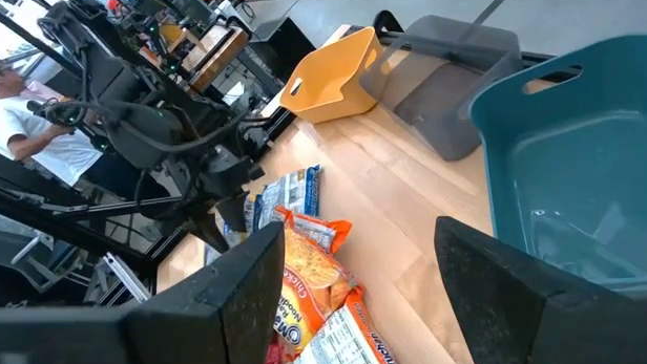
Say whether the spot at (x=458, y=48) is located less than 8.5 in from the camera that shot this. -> No.
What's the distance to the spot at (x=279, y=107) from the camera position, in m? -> 0.813 m.
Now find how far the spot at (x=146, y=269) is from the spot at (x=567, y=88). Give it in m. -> 0.852 m.
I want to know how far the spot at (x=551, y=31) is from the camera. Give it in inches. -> 61.0 in.
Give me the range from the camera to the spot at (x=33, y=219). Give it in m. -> 0.638 m.
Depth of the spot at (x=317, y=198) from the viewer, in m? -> 0.546 m.
